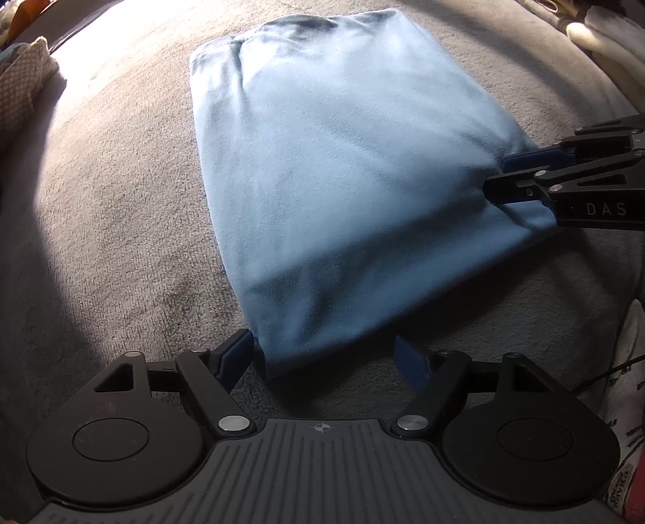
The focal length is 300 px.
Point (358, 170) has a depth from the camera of 6.8 inches.
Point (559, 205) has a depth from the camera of 4.3 inches.
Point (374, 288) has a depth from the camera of 6.2 inches.
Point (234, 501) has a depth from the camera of 1.5 inches.
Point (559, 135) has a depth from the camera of 7.8 inches.
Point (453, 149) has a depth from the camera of 6.9 inches.
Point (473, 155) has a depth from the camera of 6.9 inches.
